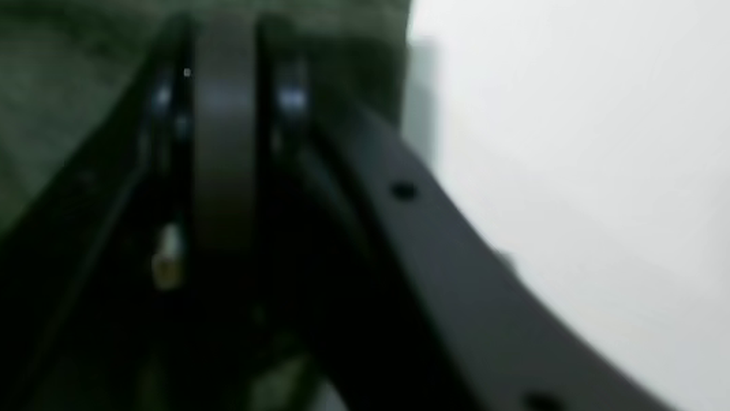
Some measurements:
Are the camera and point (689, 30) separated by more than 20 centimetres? No.
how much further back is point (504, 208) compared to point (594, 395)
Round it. 6 centimetres.
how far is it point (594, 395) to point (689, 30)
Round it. 7 centimetres.
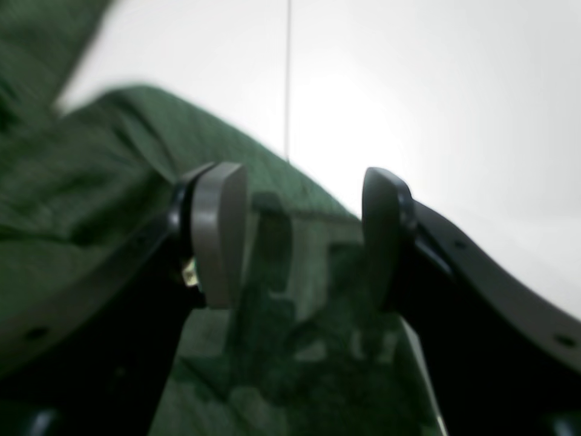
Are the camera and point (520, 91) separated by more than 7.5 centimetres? Yes.
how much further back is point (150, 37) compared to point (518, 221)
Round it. 3 centimetres.
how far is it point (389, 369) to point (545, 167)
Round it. 11 centimetres.
